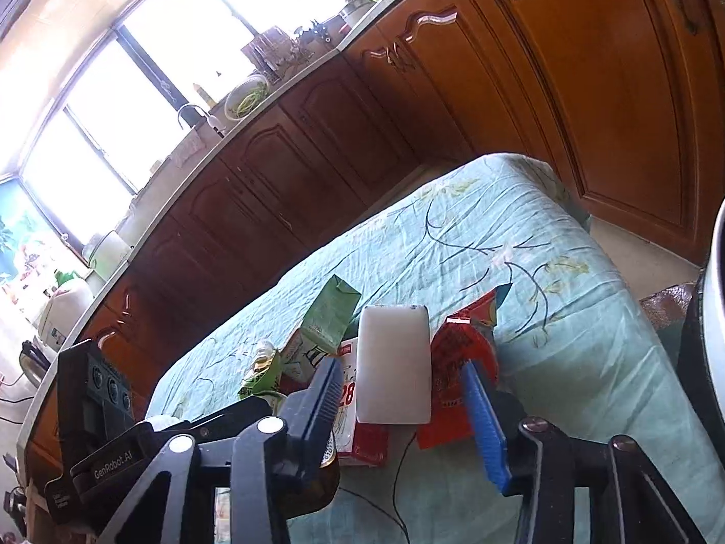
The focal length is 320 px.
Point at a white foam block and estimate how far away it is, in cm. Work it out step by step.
Position in the image: (394, 376)
Endpoints: (393, 306), (393, 424)
Apparent span = 424 − 306 = 118 px
True span ≈ 4.7 cm
Depth = focal length × true span ÷ apparent span = 320 × 4.7 ÷ 118 = 12.7 cm
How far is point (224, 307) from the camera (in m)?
1.413
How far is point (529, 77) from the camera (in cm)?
51.2
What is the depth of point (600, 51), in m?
0.322
